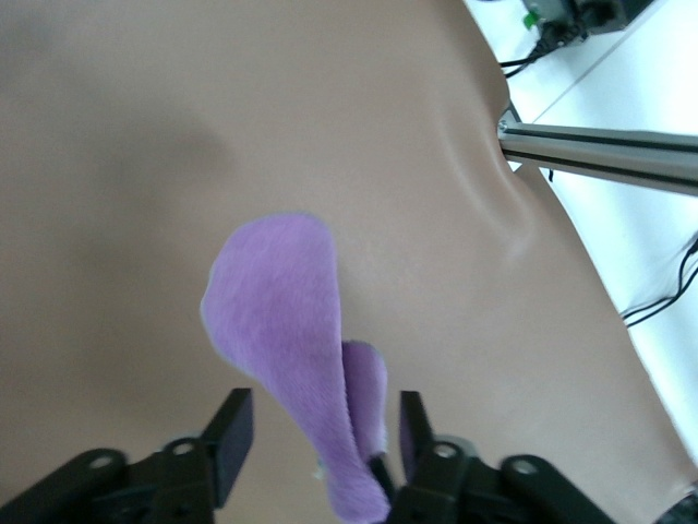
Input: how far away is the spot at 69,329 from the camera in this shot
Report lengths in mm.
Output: The distance from the camera to the spot at 69,329 is 485 mm.
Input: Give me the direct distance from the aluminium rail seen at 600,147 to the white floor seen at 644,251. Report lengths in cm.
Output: The actual distance between the aluminium rail seen at 600,147 and the white floor seen at 644,251 is close to 45.2 cm.
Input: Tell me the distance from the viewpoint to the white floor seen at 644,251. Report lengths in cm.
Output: In camera coordinates, the white floor seen at 644,251 has a depth of 77.9 cm.
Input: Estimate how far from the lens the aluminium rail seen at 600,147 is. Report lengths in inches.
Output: The distance between the lens and the aluminium rail seen at 600,147 is 17.3 in.
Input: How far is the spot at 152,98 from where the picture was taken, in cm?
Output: Looking through the camera, the spot at 152,98 is about 43.9 cm away.
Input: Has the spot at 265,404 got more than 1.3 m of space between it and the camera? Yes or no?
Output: No.
